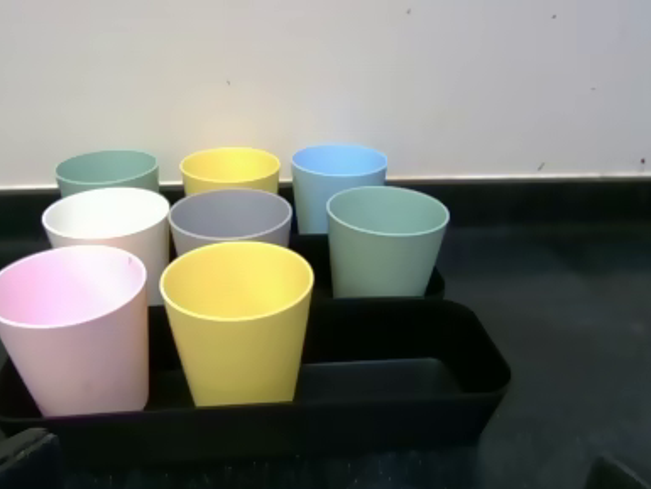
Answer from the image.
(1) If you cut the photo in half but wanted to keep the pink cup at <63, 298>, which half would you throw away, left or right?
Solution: right
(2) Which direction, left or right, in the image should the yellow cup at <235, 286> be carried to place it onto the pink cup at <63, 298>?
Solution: left
